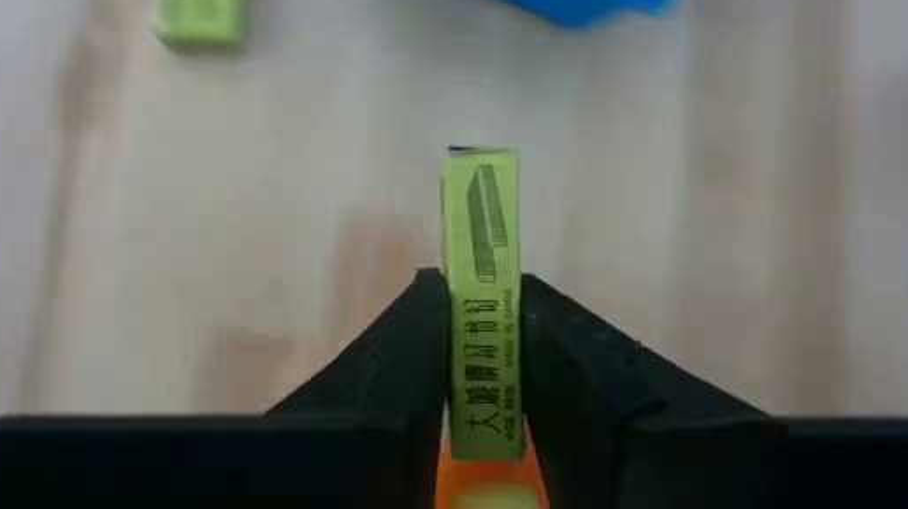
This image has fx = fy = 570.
> In the gripper's frame, where vertically is the small yellow-green box at pixel (480, 229) compared with the gripper's line of pointing, in meters? Leave out the unit. Count up as positive.
0.019
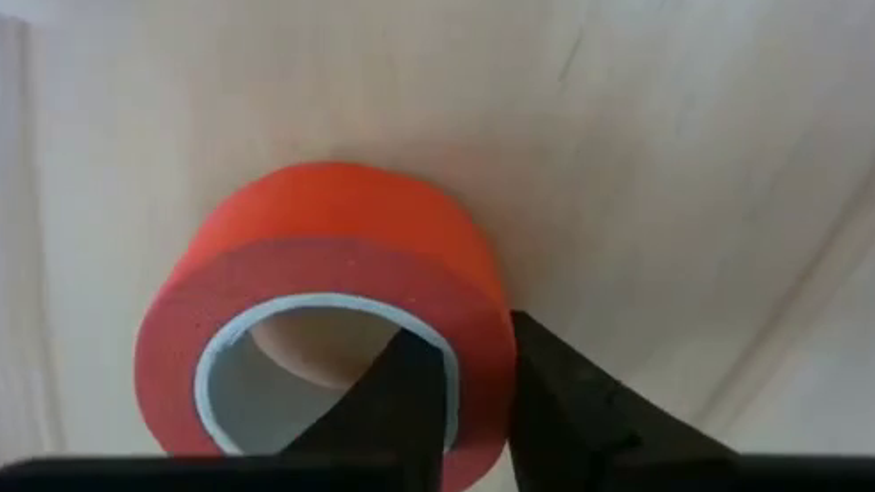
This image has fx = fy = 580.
> In the gripper's frame, where vertically is the red-orange tape roll at pixel (322, 324) compared with the gripper's line of pointing, in meters? Leave out the unit. Positive means up.
0.003
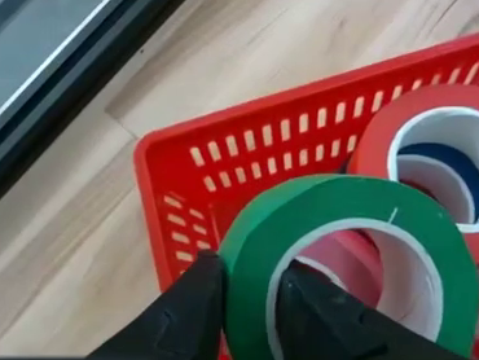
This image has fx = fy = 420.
> In the gripper's frame, where vertically is the pink-red tape roll at pixel (458, 170) compared with the gripper's line of pointing, in meters? Leave out the unit. Positive means up.
0.011
